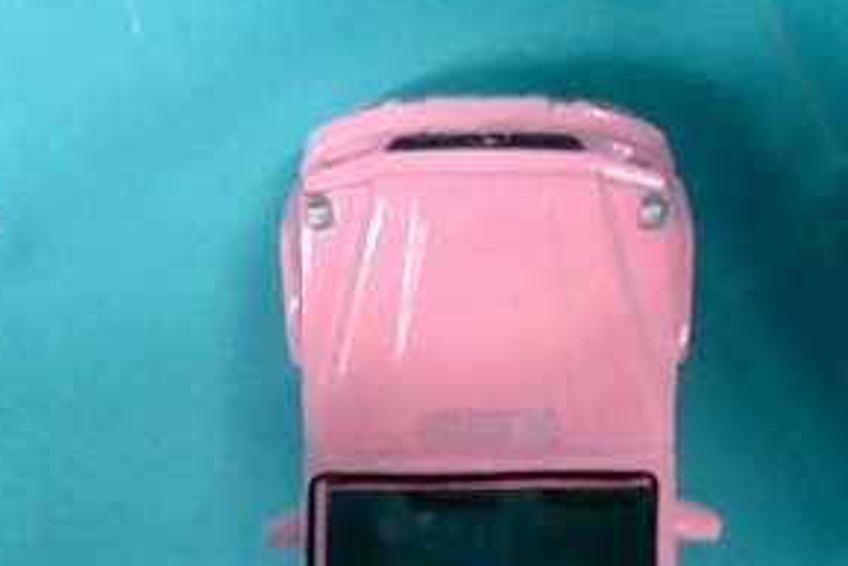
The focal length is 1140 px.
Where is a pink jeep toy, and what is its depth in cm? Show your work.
Location: (485, 253)
Endpoints: (292, 353), (685, 347)
Size in the image = sqrt((685 - 292)^2 + (353 - 347)^2) = 393 px
Actual size: about 5.0 cm
Depth = focal length * actual size / size in the image = 1140 * 5.0 / 393 = 14.5 cm
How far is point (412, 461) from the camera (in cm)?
14.5
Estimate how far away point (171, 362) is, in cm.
17.3
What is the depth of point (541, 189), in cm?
14.6
